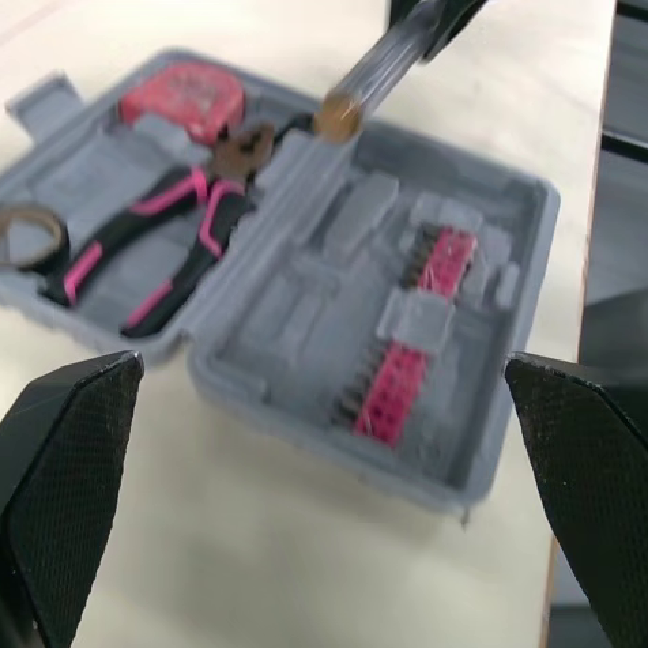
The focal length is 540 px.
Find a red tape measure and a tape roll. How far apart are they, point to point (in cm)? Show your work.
Red tape measure: at (180, 91), depth: about 30.6 cm
Tape roll: at (18, 234), depth: about 24.3 cm
Offset in the image plane: about 11.1 cm
Depth offset = 30.6 - 24.3 = 6.3 cm
Straight-line distance = sqrt(offset in the image plane^2 + depth offset^2) = sqrt(11.1^2 + 6.3^2) = 12.8 cm
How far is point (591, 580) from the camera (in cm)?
7.5
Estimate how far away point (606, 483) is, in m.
0.073
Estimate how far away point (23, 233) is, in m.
0.244
